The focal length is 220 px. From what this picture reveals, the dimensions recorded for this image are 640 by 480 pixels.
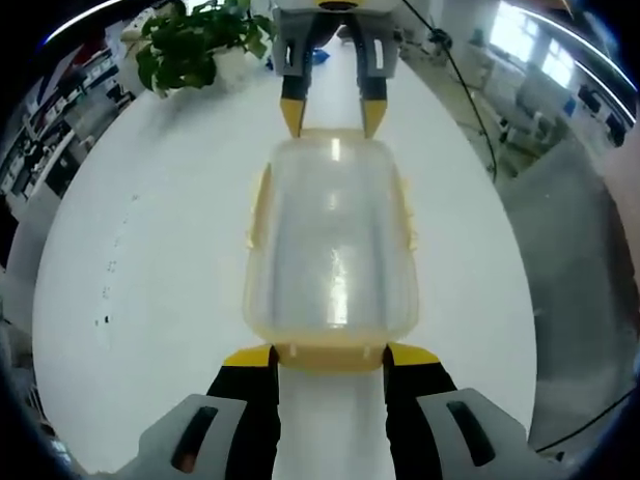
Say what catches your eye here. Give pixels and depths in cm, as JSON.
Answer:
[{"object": "yellow end latch", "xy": [330, 356], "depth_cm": 10.8}]

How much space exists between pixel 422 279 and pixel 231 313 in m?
0.193

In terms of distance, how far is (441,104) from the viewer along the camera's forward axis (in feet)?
1.255

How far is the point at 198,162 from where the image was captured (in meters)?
0.296

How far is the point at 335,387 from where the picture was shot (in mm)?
162

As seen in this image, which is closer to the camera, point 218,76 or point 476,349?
point 476,349

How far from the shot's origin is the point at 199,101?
417mm

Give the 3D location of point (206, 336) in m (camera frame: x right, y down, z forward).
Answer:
(-0.113, 0.095, 0.183)

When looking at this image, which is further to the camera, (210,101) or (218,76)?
(210,101)

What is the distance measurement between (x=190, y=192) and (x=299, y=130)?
185 mm

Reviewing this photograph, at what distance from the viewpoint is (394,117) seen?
0.337 m

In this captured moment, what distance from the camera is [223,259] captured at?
0.724ft

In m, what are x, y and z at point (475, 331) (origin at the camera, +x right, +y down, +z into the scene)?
(0.163, 0.097, 0.175)

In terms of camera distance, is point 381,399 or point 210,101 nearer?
point 381,399

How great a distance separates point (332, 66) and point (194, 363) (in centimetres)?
69.0

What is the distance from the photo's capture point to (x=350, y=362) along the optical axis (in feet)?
0.350

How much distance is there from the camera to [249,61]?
396mm

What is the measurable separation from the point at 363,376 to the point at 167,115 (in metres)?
0.675
